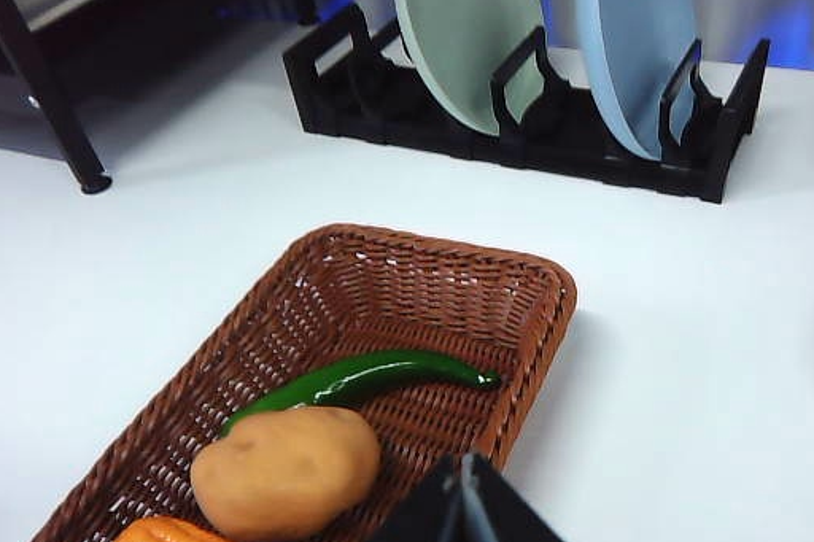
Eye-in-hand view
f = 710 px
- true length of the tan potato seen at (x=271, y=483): 3.6 in
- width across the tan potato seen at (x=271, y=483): 2.6 in
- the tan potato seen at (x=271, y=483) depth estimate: 13.7 in
